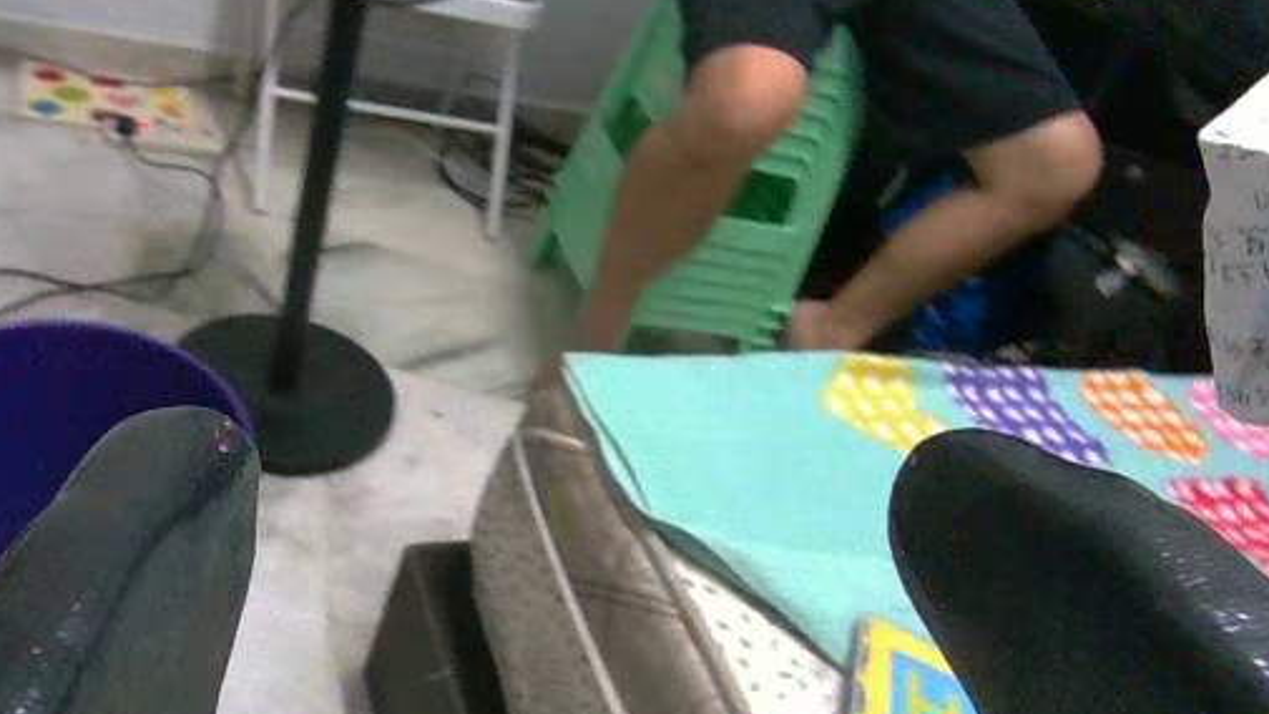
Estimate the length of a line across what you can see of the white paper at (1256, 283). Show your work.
Real span ≈ 7.8 cm
Edges: (1256, 86), (1256, 421)
Apparent span = 421 - 86 = 335 px
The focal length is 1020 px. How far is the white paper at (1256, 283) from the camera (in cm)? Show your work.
Depth = focal length · real span / apparent span = 1020 · 7.8 / 335 = 23.7 cm
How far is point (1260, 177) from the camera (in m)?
0.221
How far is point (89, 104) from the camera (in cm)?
165.5
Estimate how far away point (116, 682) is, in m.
0.067
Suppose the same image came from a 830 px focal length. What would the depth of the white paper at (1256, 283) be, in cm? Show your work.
Depth = focal length · real span / apparent span = 830 · 7.8 / 335 = 19.3 cm
